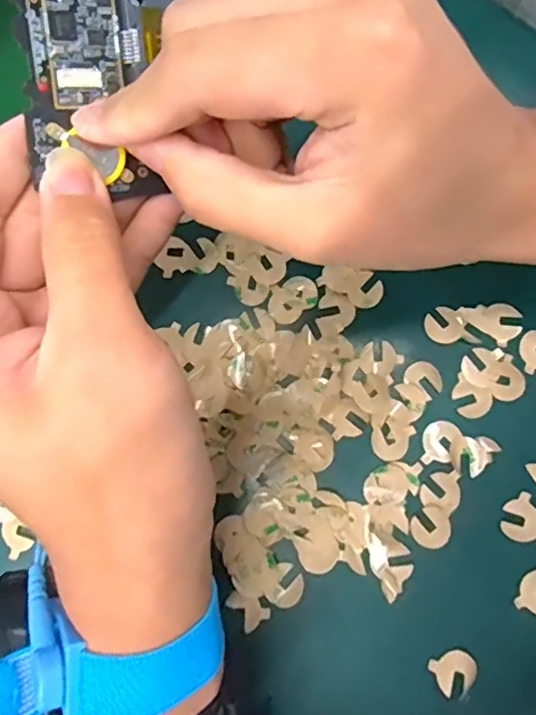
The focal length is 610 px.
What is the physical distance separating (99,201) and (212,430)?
135 mm

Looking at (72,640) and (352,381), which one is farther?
(352,381)

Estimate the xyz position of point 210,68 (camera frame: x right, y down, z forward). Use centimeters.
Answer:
(-1.5, -7.2, 14.6)

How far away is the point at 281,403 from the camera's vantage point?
283 mm

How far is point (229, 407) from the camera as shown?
0.928ft

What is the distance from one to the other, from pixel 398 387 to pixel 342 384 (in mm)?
26

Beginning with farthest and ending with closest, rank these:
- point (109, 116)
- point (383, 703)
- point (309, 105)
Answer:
point (383, 703) → point (109, 116) → point (309, 105)

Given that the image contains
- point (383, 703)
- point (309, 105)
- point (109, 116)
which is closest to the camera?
point (309, 105)

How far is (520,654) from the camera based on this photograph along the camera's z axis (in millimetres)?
269

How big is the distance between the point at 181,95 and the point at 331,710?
0.814 ft

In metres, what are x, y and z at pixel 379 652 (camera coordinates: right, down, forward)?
(0.047, 0.122, 0.274)

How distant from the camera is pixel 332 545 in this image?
0.910ft

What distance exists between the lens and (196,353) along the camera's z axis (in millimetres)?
288

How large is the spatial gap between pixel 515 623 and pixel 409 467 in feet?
0.243

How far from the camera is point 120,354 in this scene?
0.162 meters

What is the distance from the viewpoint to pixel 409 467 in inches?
11.06

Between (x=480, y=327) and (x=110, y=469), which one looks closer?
(x=110, y=469)

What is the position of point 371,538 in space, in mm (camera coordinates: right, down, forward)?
(45, 77, 277)

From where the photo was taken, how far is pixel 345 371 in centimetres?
28.6

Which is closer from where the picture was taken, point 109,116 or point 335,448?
point 109,116

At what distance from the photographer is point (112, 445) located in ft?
0.534

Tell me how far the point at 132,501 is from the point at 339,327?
14.8 cm

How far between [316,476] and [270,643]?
0.232 feet
